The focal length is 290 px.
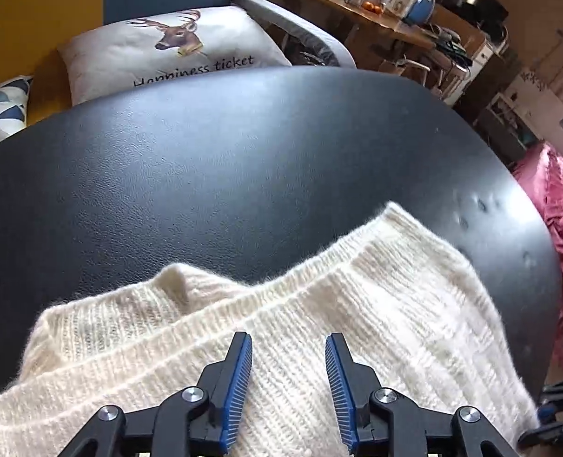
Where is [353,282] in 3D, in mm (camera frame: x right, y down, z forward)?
(48, 35, 184)

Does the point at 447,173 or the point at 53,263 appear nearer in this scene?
the point at 53,263

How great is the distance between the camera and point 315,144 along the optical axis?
289mm

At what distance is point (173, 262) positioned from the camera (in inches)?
7.16

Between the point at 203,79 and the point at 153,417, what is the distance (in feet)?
1.14

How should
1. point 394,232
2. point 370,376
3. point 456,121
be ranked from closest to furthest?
point 370,376 → point 394,232 → point 456,121

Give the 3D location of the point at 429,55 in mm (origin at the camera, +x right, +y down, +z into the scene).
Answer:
(768, -956, 1174)

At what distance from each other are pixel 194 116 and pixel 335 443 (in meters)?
0.29

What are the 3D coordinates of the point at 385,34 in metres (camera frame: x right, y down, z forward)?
(0.346, -0.681, 0.774)

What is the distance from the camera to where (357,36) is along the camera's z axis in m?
0.83

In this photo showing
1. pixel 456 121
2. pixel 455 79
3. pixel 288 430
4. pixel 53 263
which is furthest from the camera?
pixel 455 79

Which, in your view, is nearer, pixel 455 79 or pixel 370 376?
pixel 370 376

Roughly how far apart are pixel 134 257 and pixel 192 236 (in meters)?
0.04

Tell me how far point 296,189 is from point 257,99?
0.14 meters

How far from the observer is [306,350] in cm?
15.0

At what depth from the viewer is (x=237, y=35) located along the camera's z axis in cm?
56.7

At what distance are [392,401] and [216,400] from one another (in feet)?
0.18

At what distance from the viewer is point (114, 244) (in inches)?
6.96

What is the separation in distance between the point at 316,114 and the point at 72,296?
30.6 cm

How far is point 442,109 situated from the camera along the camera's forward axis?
49.4 cm

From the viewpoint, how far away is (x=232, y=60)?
1.847ft

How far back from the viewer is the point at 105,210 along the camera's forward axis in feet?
0.62

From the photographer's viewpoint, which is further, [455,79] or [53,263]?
[455,79]
